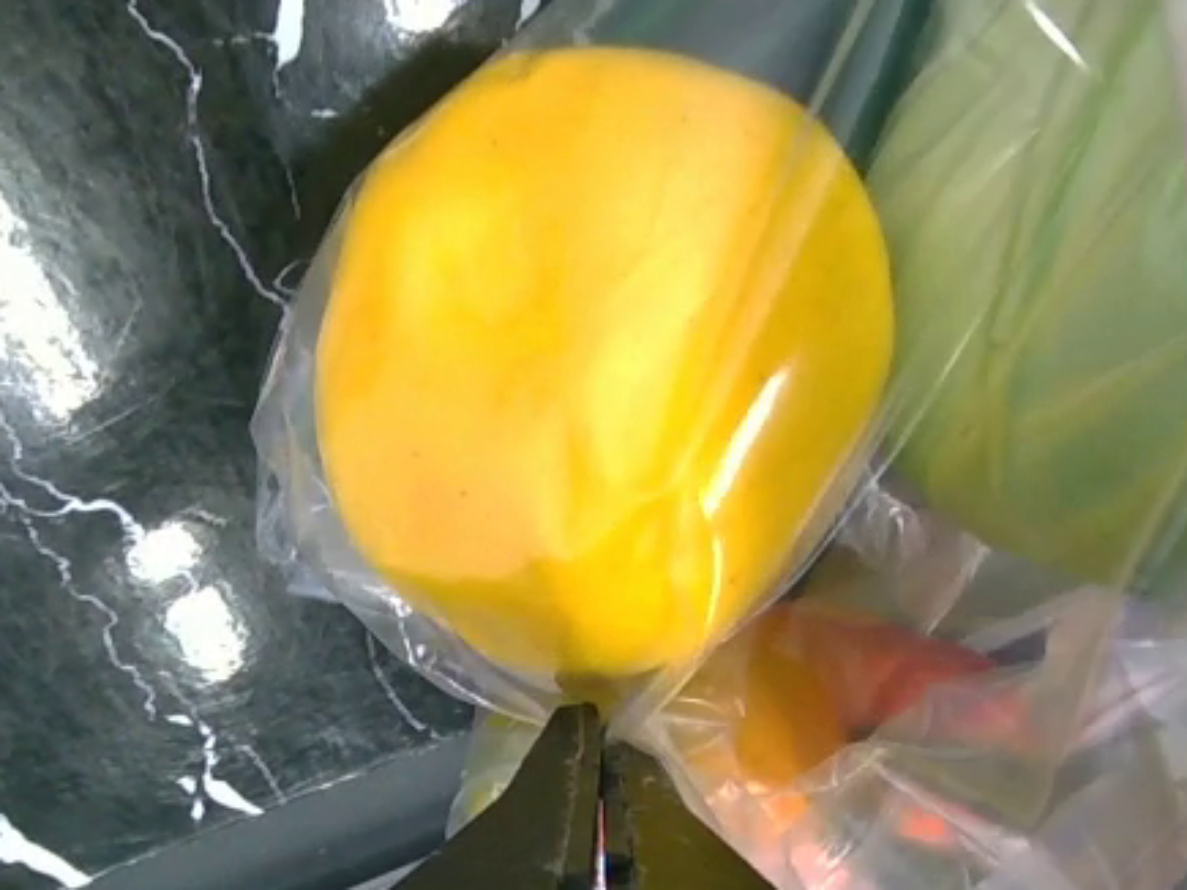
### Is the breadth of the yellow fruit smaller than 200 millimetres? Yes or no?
Yes.

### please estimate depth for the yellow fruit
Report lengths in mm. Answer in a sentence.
I'd estimate 111 millimetres.

